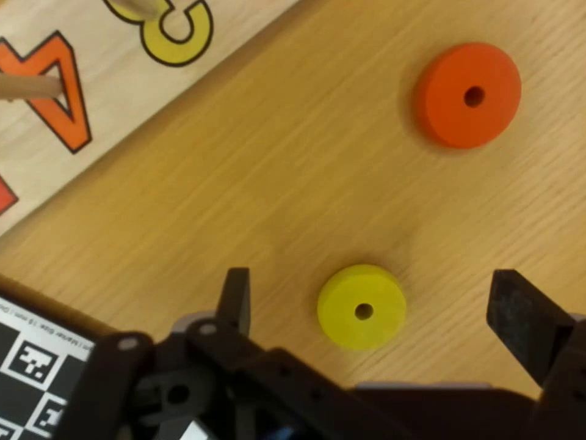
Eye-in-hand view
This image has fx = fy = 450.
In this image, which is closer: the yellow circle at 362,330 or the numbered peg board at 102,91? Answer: the numbered peg board
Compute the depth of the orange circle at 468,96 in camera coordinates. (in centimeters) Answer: 16.5 cm
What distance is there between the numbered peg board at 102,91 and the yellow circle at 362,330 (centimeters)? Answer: 13.3 cm
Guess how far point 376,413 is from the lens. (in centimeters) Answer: 7.8 cm
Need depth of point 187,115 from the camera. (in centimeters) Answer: 16.4 cm
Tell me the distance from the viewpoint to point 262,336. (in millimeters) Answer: 195 mm
